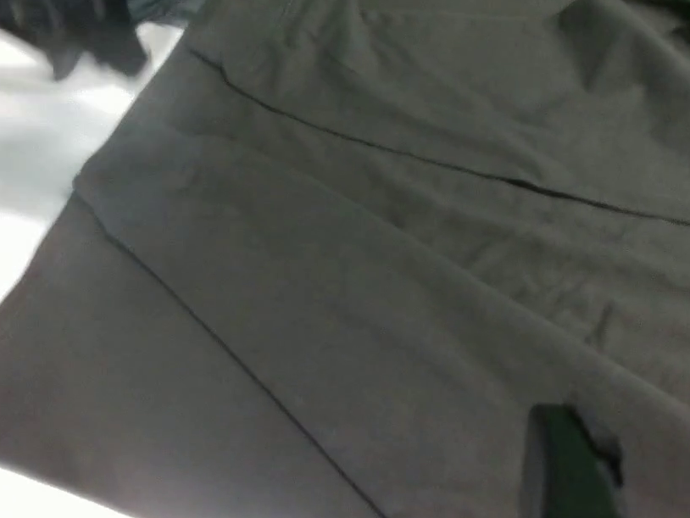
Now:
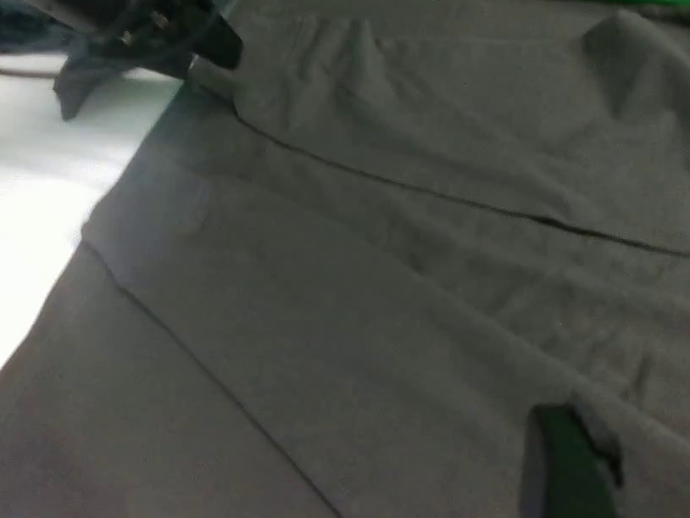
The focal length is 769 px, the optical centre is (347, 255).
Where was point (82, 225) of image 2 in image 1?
[74, 179]
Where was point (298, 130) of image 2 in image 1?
[285, 94]
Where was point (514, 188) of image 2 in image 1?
[490, 152]
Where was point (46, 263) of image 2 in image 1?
[38, 214]
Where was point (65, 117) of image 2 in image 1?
[57, 77]
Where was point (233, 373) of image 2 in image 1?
[219, 318]
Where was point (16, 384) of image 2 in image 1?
[9, 326]
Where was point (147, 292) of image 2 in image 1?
[137, 242]
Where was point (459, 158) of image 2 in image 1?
[439, 123]
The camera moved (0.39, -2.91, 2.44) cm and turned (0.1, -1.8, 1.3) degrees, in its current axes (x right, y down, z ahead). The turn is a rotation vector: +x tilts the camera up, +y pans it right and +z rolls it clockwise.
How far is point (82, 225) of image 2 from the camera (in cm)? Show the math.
Match in image 1: (74, 179)
Lens distortion: small
Without the rotation = (74, 179) rotated by (-0.1, 1.8, -1.3) degrees = (99, 187)
Disparity in y = 187 - 225 = -38 px
Pixels from centre = 187 - 255 = -68 px
Depth = (focal length × move down - pixels from centre × move ahead) / disparity = (769 × (-2.91) - (-68) × 2.44) / (-38) = (-2237.79 - (-165.92)) / (-38) = -2071.87 / (-38) = 54.5 cm
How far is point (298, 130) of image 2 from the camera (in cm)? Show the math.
Match in image 1: (285, 94)
Lens distortion: small
Without the rotation = (285, 94) rotated by (-0.1, 1.8, -1.3) degrees = (306, 97)
Disparity in y = 97 - 130 = -33 px
Pixels from centre = 97 - 255 = -158 px
Depth = (focal length × move down - pixels from centre × move ahead) / disparity = (769 × (-2.91) - (-158) × 2.44) / (-33) = (-2237.79 - (-385.52)) / (-33) = -1852.27 / (-33) = 56.1 cm
